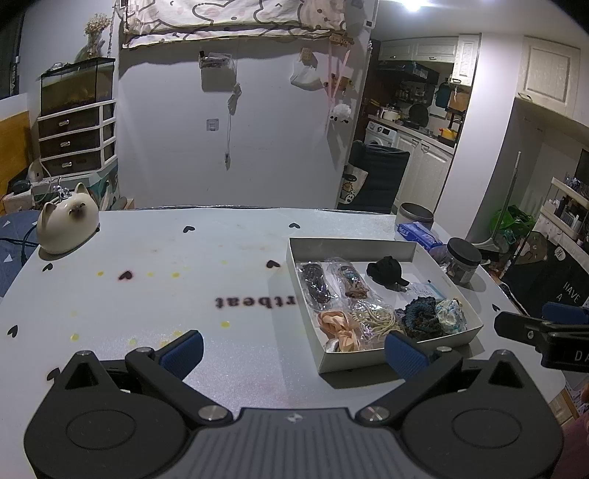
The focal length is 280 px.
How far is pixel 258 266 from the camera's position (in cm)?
53.8

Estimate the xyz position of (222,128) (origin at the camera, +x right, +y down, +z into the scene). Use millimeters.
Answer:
(-325, -643, 1108)

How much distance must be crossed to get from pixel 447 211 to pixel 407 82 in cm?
207.2

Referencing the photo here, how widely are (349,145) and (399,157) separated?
1.154ft

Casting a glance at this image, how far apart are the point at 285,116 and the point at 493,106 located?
1487 millimetres

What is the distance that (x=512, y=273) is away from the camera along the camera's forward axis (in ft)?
4.636

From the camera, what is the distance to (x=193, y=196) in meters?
1.276

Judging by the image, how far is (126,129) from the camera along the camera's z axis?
98.0 cm

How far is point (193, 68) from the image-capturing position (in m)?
0.890

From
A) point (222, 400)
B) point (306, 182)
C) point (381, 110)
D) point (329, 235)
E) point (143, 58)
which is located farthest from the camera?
point (381, 110)

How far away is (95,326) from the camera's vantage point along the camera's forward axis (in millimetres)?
352

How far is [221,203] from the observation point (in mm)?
1329

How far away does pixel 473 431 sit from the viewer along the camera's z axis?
1.79 inches

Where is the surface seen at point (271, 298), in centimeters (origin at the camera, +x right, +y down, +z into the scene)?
(-3.8, 5.0, 47.5)

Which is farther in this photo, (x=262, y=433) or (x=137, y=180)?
(x=137, y=180)

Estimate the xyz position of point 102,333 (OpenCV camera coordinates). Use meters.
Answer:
(-0.300, 0.100, 0.346)

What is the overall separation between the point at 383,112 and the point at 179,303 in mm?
3169

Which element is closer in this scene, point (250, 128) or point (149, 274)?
point (149, 274)

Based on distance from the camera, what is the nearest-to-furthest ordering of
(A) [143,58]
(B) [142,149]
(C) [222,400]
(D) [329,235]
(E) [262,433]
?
1. (E) [262,433]
2. (C) [222,400]
3. (D) [329,235]
4. (A) [143,58]
5. (B) [142,149]

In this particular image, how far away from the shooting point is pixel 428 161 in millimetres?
2086

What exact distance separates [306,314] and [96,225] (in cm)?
55.4

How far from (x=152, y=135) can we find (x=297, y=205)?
82.9 centimetres

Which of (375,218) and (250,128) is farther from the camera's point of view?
(250,128)
